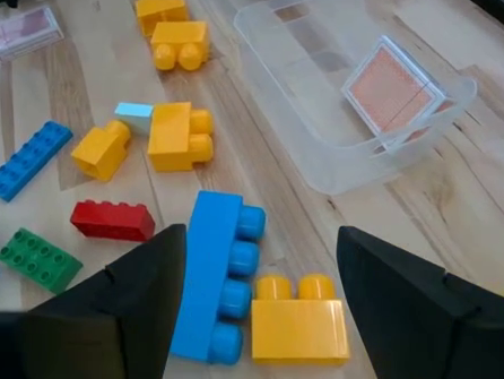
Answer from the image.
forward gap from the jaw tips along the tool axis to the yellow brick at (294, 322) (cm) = 10.3
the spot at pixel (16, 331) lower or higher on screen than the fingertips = lower
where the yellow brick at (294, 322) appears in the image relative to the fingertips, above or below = below
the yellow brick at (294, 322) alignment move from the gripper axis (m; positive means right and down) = (+0.035, +0.125)
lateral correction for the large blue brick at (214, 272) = left
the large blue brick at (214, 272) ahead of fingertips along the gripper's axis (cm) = 13.8
